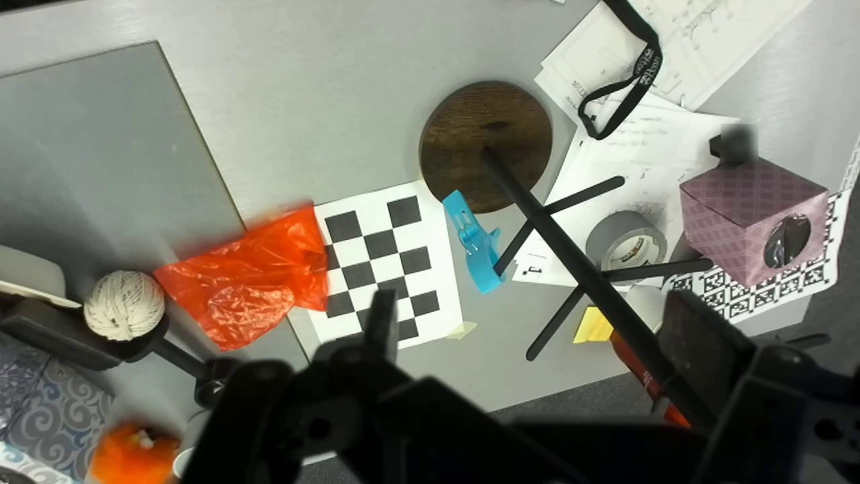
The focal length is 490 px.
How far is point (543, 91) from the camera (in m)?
0.589
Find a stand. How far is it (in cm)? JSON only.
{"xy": [571, 249], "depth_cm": 41.2}
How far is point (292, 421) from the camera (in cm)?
10.9
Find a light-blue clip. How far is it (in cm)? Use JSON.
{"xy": [481, 253], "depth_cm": 48.0}
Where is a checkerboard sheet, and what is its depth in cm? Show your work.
Pixel: (382, 262)
Opposite edges: (326, 280), (452, 256)
Size in the image = √((452 − 326)² + (280 − 256)²) = 128 px
Physical size ≈ 17.8 cm
Depth = focal length × physical size / size in the image = 490 × 17.8 / 128 = 68.1 cm
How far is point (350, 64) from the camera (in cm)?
52.9
